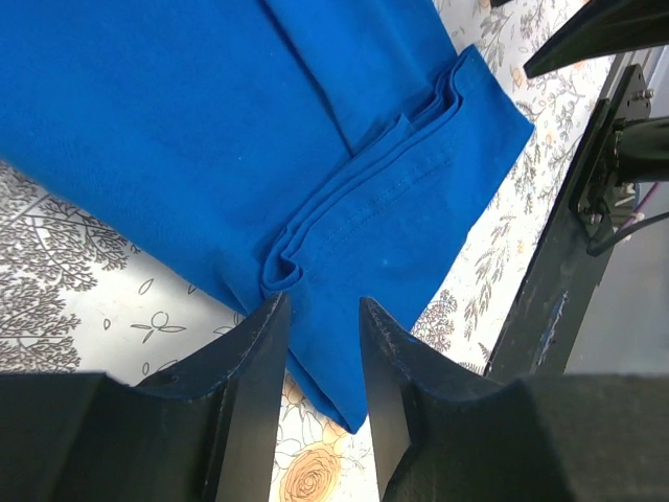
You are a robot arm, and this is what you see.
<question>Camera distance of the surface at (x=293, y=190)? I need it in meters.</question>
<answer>Roughly 0.190 m.</answer>
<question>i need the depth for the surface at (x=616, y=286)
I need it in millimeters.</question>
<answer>That's 467 mm.</answer>
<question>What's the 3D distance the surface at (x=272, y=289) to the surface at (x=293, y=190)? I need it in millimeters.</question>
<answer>Roughly 49 mm.</answer>
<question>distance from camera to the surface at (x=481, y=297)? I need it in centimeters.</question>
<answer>About 30.1 cm.</answer>
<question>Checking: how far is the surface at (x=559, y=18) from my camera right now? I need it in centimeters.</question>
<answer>Its depth is about 33.5 cm.</answer>
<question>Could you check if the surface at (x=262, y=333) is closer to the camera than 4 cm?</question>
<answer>No.</answer>
